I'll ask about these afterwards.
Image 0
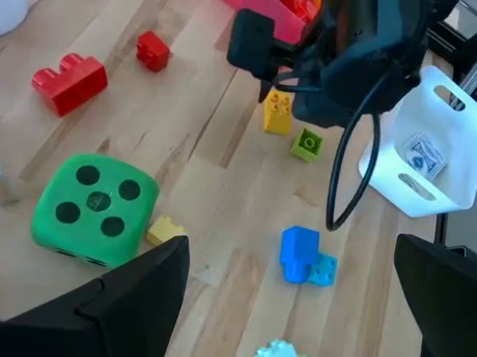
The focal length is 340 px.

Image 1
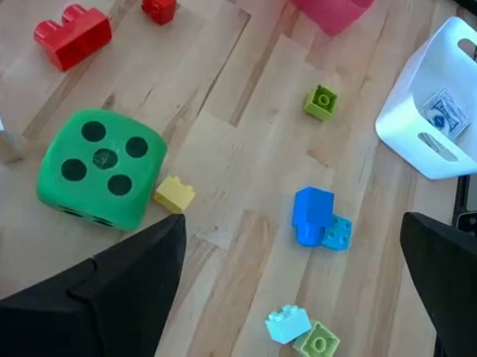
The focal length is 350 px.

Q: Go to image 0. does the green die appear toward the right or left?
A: Left.
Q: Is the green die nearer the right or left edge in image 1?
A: Left.
